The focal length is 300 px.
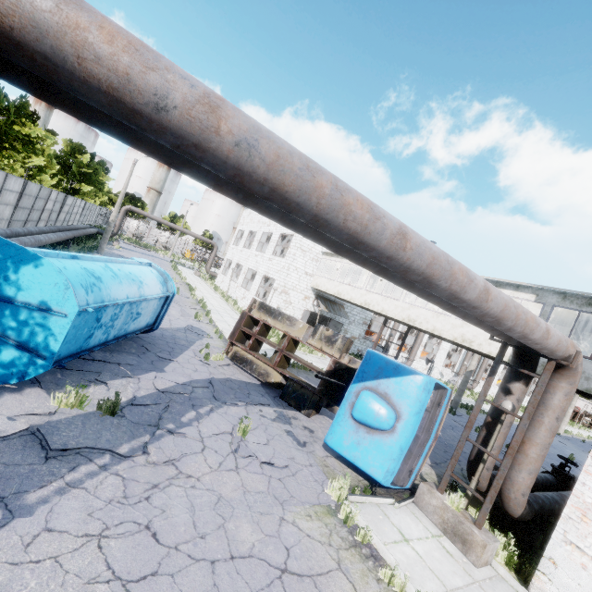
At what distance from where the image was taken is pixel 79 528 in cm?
398

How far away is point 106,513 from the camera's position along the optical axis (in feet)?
14.2

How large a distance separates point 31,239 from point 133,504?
15.6m

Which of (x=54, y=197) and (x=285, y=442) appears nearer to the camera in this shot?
(x=285, y=442)

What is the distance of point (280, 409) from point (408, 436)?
4.45 metres

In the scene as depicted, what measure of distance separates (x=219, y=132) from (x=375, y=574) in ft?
23.1

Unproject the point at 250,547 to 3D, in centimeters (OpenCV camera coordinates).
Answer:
(-73, 400, 471)

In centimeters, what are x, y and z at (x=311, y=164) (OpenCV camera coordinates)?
(15, -128, 287)

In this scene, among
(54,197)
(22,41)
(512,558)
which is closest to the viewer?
(22,41)

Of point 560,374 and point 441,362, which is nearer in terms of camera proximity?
point 560,374

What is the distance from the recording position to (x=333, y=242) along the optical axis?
13.8 feet

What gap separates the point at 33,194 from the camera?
21.1m

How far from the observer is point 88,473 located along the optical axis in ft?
15.9

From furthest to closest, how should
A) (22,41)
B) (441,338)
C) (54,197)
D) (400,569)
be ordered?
(54,197)
(441,338)
(400,569)
(22,41)

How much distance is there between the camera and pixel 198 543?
175 inches

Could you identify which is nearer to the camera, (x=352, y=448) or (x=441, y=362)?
(x=352, y=448)

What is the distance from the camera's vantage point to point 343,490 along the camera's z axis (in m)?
6.64

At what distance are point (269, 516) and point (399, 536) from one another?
120 inches

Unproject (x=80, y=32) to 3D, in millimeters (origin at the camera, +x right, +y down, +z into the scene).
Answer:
(-1391, -1695, 1906)

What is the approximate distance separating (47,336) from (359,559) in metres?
7.30

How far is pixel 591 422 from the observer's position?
56594mm

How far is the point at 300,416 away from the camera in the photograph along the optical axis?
10.2m

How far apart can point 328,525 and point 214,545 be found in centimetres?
242
